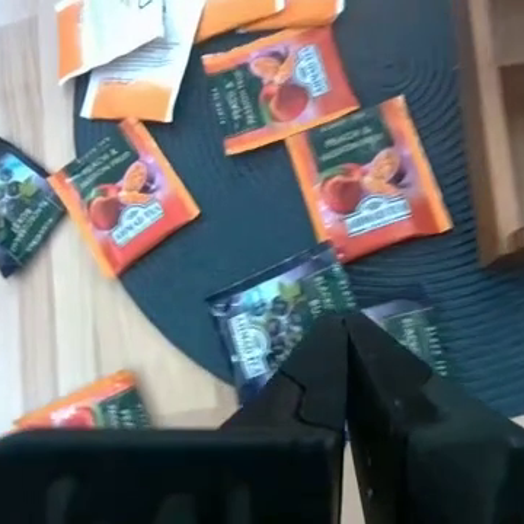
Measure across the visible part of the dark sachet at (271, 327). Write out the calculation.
Physical span: about 7.0 cm
Endpoints: (228, 349), (350, 288)
Span in pixels = sqrt((350 - 228)^2 + (349 - 288)^2) = 136 px
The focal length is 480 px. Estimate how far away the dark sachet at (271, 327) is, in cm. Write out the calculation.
Distance = focal length * physical span / span in pixels = 480 * 7.0 / 136 = 24.7 cm
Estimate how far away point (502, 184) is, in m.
0.189
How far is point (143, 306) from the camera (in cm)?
26.0
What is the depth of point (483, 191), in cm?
20.7
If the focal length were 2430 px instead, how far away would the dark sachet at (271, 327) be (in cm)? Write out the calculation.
Distance = focal length * physical span / span in pixels = 2430 * 7.0 / 136 = 125.1 cm
